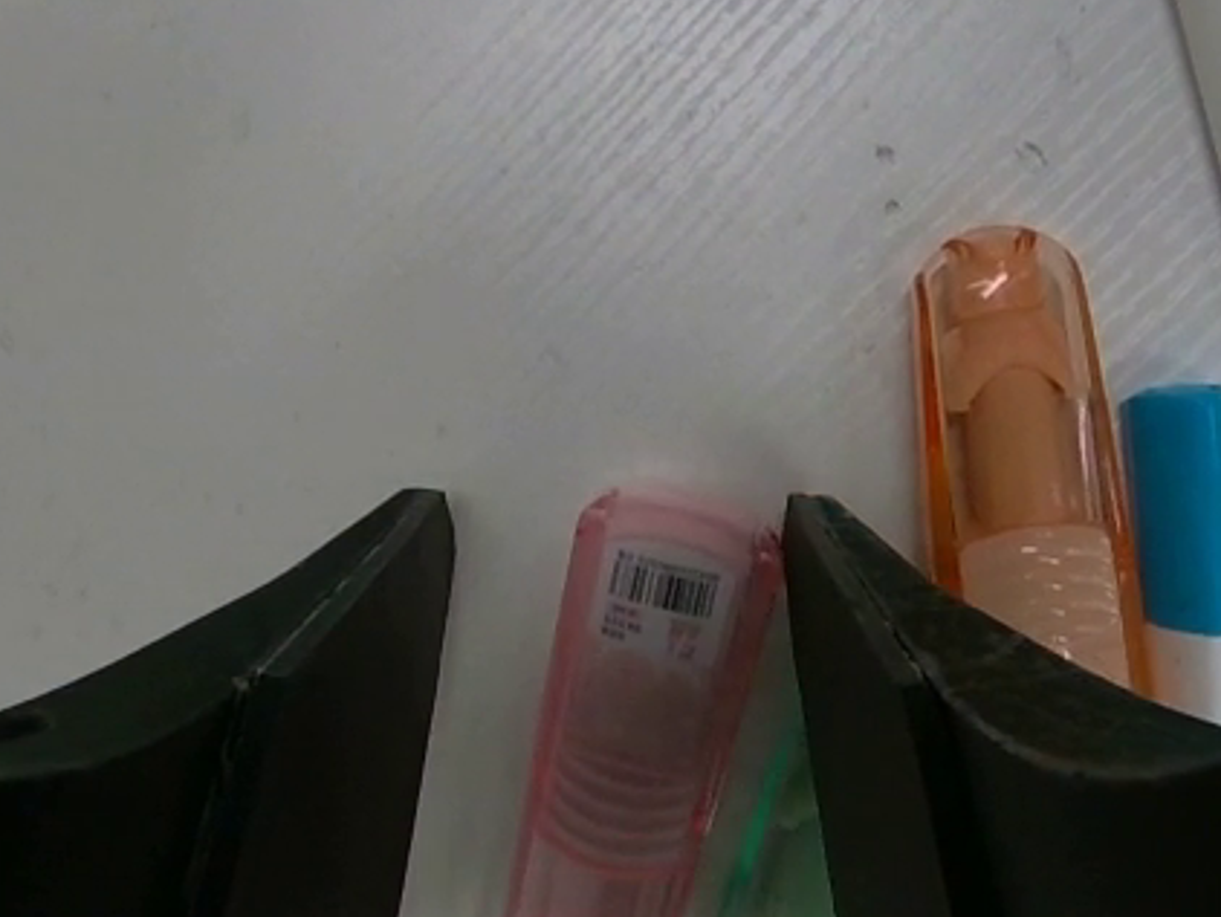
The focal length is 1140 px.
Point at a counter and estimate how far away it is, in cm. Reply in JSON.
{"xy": [160, 30], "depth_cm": 15.3}
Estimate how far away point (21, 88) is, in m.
0.156
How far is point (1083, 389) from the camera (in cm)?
13.9
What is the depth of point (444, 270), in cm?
15.3
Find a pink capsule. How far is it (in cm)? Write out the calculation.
Location: (626, 794)
Edges: (530, 769), (709, 805)
Span in pixels = √((709 - 530)² + (805 - 769)²) = 183 px
True span ≈ 2.5 cm
Depth = focal length × true span / span in pixels = 1140 × 2.5 / 183 = 15.6 cm
